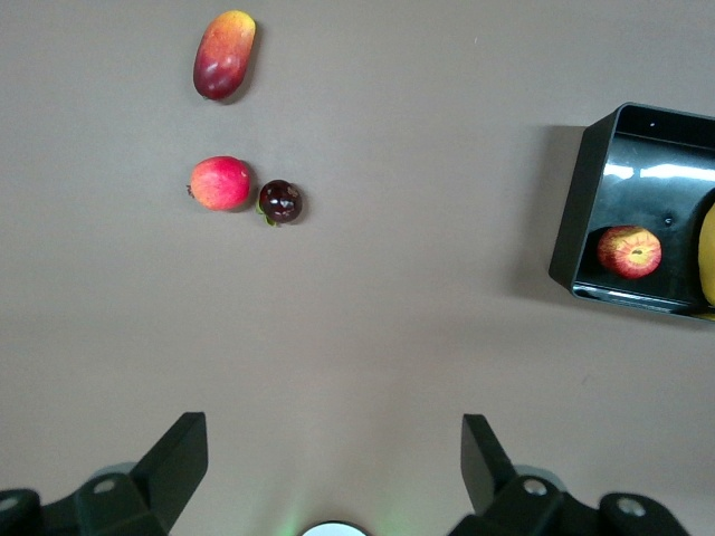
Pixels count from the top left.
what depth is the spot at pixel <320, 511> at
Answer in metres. 0.72 m
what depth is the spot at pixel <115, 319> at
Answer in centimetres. 68 cm
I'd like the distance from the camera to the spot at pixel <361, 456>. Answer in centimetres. 70 cm
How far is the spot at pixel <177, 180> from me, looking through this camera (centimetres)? 64 cm
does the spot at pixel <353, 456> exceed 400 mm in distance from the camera yes
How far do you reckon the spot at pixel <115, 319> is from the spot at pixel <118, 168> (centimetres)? 24 cm
